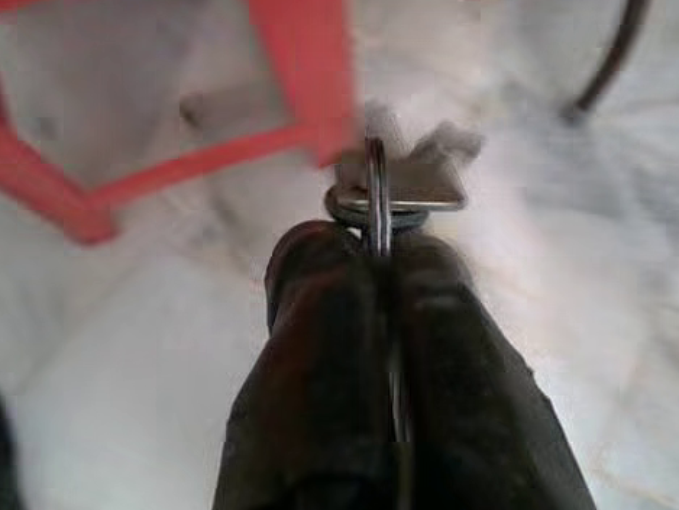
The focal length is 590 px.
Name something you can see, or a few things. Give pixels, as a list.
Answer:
- key ring (377, 197)

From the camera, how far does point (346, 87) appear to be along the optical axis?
0.455m

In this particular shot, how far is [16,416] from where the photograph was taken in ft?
2.041

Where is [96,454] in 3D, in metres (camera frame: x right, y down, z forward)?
(-0.255, 0.208, 0.622)

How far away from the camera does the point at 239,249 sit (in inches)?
25.19

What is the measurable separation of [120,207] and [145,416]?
0.224m

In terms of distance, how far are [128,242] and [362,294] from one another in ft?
2.009

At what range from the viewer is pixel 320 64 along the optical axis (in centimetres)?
38.9

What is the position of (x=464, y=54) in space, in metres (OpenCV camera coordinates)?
(0.143, -0.231, 0.666)

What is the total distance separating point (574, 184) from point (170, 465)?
0.539 m

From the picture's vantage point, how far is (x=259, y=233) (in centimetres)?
64.2

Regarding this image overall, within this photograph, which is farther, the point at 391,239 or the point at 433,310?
the point at 391,239

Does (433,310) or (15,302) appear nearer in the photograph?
(433,310)

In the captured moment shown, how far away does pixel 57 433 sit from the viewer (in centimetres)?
62.2

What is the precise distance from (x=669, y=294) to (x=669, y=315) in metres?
0.023

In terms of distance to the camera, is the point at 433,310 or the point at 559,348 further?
the point at 559,348

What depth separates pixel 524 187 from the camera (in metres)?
0.662

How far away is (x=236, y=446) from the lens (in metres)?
0.063
